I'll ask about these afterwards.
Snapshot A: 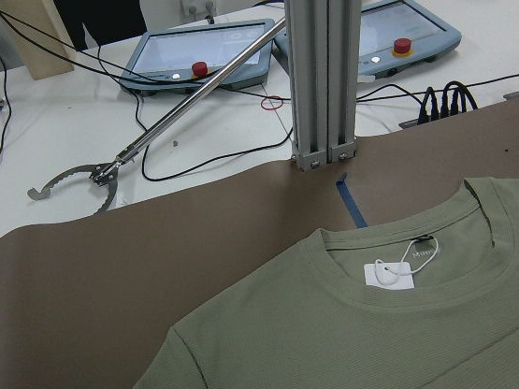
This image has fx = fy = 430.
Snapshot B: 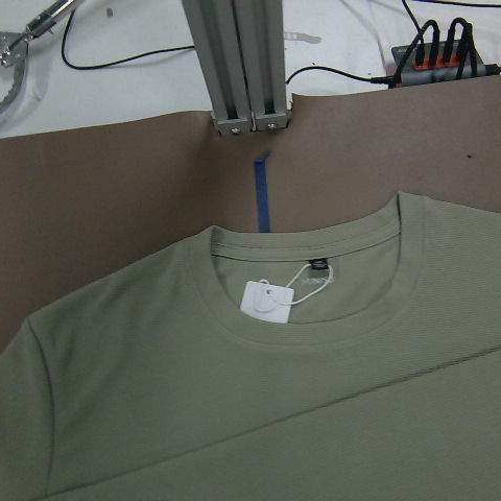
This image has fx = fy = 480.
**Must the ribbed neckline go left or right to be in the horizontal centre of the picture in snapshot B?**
left

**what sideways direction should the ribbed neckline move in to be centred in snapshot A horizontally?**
left

